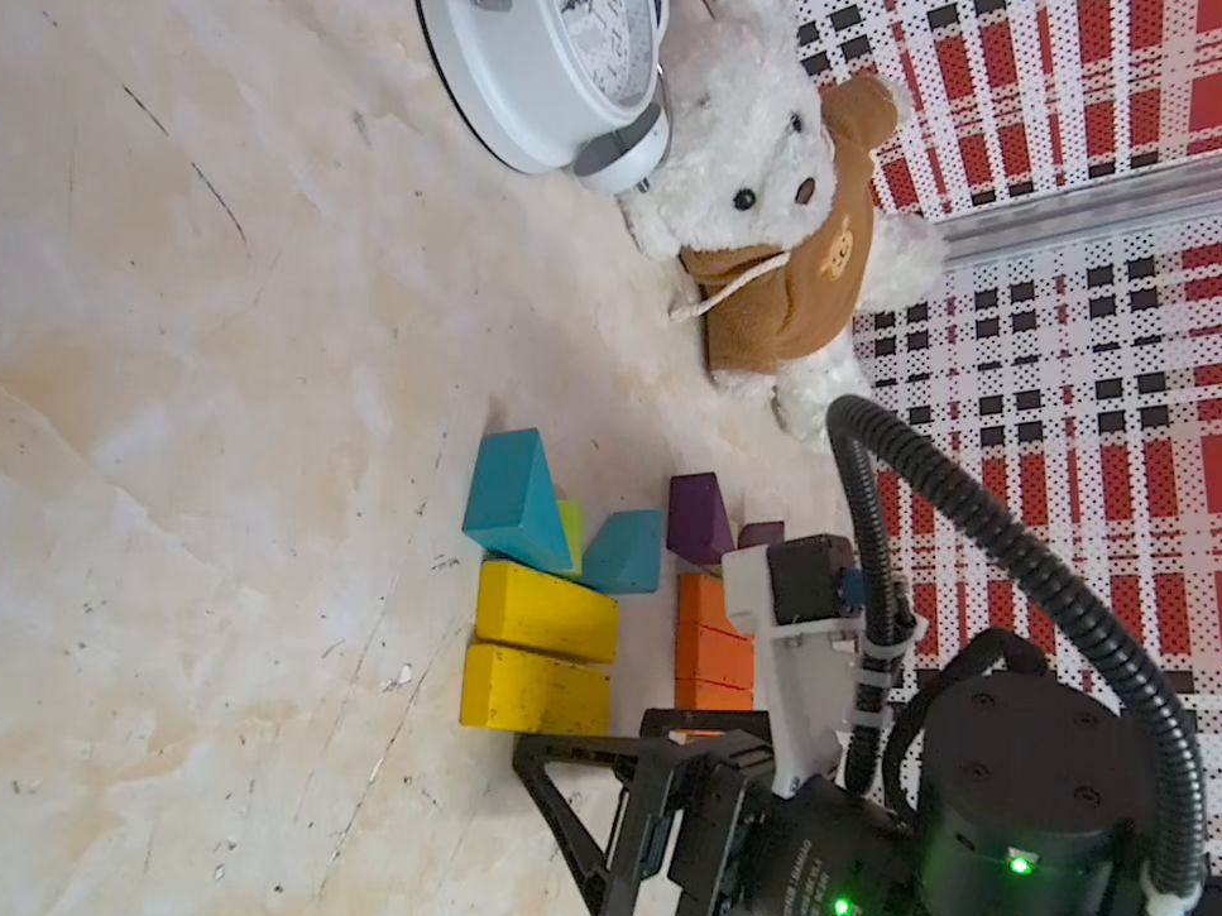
Operator: Width across the teal block at pixel (513, 506), please. Tell me briefly.
Robot: Around 3.8 centimetres across.
Operator: need distance the teal block at pixel (513, 506) to the short yellow block at pixel (547, 617)
Tell me briefly.
Robot: The distance is about 5.4 centimetres.
Operator: From this vantage point, how far off is the teal block at pixel (513, 506)? Tell me briefly.
Robot: 33.5 centimetres or so.
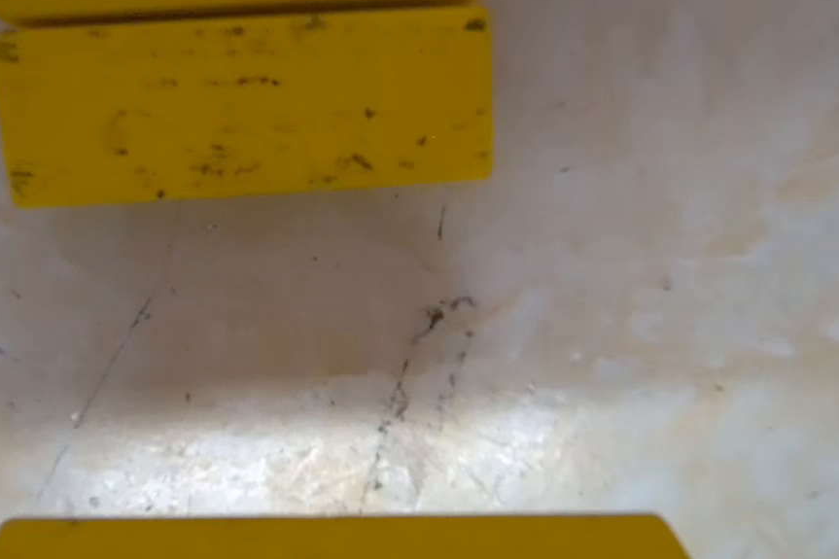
Operator: From this vantage point, how far off is the short yellow block at pixel (175, 109)? Tell me briefly.
Robot: 11.8 centimetres or so.
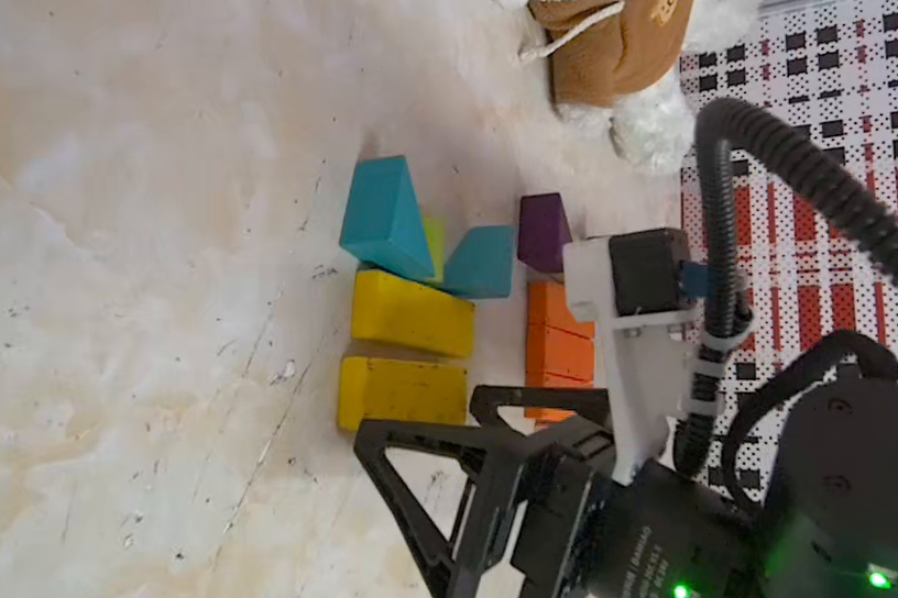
Operator: From this vantage point, how far off is the teal block at pixel (380, 234)? Tell me briefly.
Robot: 33.4 centimetres or so.
